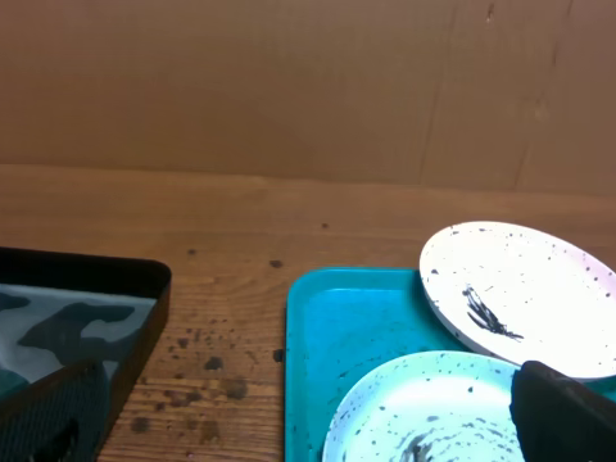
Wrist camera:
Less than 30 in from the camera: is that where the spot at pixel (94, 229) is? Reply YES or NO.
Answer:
YES
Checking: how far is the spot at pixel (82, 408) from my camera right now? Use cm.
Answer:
~8.5 cm
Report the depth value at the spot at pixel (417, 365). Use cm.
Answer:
~28.9 cm
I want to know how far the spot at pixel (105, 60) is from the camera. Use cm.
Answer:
~52.9 cm
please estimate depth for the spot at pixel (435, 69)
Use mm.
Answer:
~529 mm
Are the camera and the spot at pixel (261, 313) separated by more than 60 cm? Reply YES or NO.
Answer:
NO
